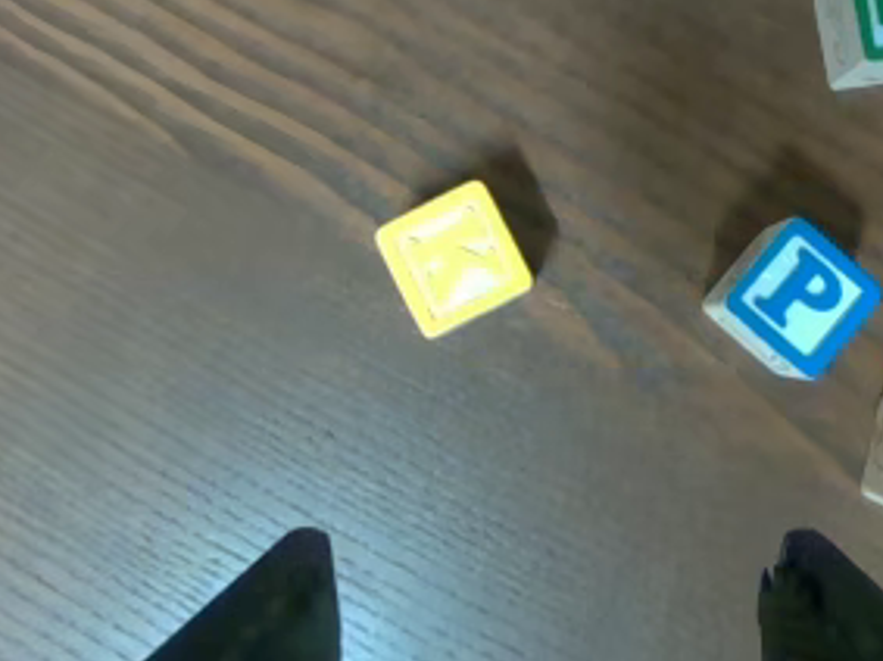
### Is the yellow cube at (450, 250) the wrong answer to 'which is more to the left in this image, the yellow cube at (450, 250) or the blue-lettered cube at (797, 297)?'
no

### Copying the photo's arrangement of the yellow cube at (450, 250) and the blue-lettered cube at (797, 297) onto a shelf, which side would the yellow cube at (450, 250) occupy, right or left?
left

